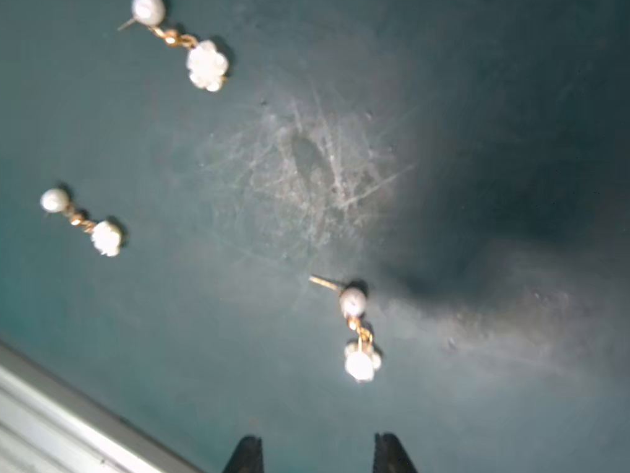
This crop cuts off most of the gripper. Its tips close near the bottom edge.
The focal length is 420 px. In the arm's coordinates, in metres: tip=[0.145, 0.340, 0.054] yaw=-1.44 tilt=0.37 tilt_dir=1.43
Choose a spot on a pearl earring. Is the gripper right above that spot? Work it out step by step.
Pearl earring: at (362, 355)
Where the gripper would land: (355, 348)
Offset right in the picture ≈ 0.002 m
Offset up in the picture ≈ -0.001 m
Picture right, in the arm's axes = (cos(yaw), sin(yaw)) = (cos(-1.44), sin(-1.44)) = (0.130, -0.991)
Picture up, in the arm's axes = (-sin(yaw), cos(yaw)) = (0.991, 0.130)
Move = offset right × picture right + offset up × picture up = 0.002 × (0.130, -0.991) + (-0.001) × (0.991, 0.130) = (-0.001, -0.002) m
Target = tip + move = (0.145, 0.340) + (-0.001, -0.002) = (0.144, 0.338) m
Length of the move = √((-0.001)² + (-0.002)²) = 0.002 m
Lined up (within 0.02 m)? 0.002 < 0.02, so yes
